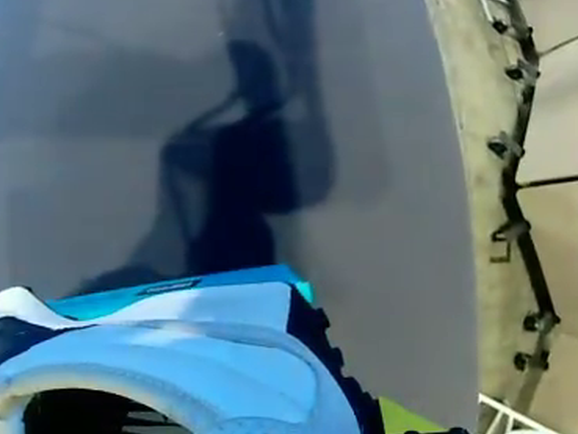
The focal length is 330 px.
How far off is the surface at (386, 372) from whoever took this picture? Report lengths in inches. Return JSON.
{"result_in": 13.8}
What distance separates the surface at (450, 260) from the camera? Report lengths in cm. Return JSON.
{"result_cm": 36.8}
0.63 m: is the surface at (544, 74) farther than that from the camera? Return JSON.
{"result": true}
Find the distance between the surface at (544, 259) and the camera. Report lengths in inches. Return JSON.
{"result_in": 42.2}
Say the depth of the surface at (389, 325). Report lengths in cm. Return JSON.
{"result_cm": 35.6}
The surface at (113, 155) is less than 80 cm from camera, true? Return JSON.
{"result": true}
